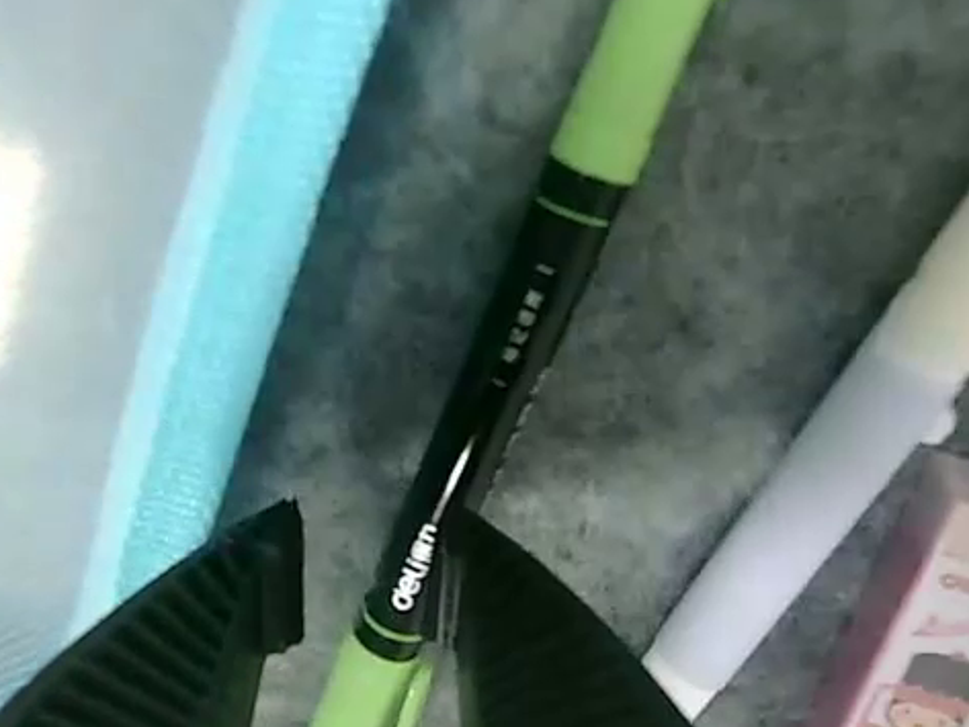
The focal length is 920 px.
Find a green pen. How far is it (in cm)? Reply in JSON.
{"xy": [509, 338], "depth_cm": 11.5}
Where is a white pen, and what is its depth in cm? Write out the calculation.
Position in the image: (857, 494)
Endpoints: (824, 398), (907, 457)
Span in pixels = √((907 − 824)² + (457 − 398)²) = 102 px
Actual span ≈ 1.2 cm
Distance = focal length × actual span ÷ span in pixels = 920 × 1.2 ÷ 102 = 10.8 cm
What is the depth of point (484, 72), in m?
0.10
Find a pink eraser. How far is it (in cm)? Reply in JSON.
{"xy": [918, 678], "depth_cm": 12.6}
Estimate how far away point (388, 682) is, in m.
0.14
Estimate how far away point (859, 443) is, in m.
0.12
